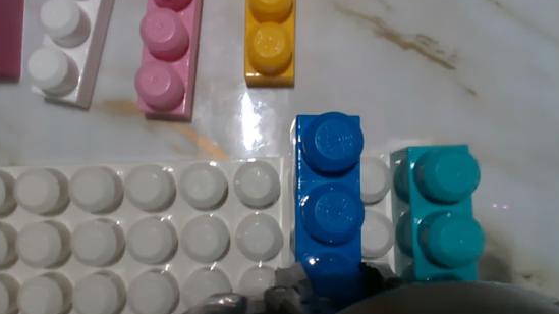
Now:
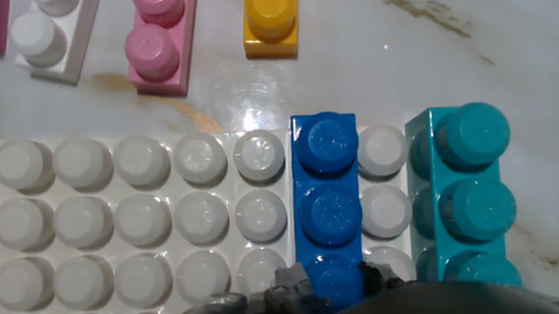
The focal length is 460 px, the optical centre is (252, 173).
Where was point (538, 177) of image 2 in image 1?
[513, 201]
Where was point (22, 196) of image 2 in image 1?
[41, 218]
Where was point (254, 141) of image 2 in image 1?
[252, 171]
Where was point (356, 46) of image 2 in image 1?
[349, 76]
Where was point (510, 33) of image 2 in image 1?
[493, 65]
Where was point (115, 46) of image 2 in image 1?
[124, 73]
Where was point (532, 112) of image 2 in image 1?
[510, 140]
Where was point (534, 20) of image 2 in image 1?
[515, 53]
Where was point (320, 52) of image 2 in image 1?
[315, 81]
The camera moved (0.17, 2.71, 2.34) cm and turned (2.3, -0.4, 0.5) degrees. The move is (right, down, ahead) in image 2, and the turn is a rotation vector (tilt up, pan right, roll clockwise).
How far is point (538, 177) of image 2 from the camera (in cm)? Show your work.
In image 1: (513, 201)
Lens distortion: small
With the camera's turn undone = (513, 201) rotated by (-2.3, 0.4, -0.5) degrees = (518, 217)
Disparity in y = 217 - 177 = 40 px
Pixels from centre = 217 - 173 = 44 px
Depth = (focal length * move down - pixels from centre * move ahead) / disparity = (460 * 2.71 - 44 * 2.34) / 40 = (1246.6 - 102.96) / 40 = 1143.64 / 40 = 28.6 cm
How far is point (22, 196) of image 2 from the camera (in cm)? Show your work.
In image 1: (41, 218)
Lens distortion: small
With the camera's turn undone = (41, 218) rotated by (-2.3, 0.4, -0.5) degrees = (44, 238)
Disparity in y = 238 - 196 = 42 px
Pixels from centre = 238 - 173 = 65 px
Depth = (focal length * move down - pixels from centre * move ahead) / disparity = (460 * 2.71 - 65 * 2.34) / 42 = (1246.6 - 152.1) / 42 = 1094.5 / 42 = 26.1 cm
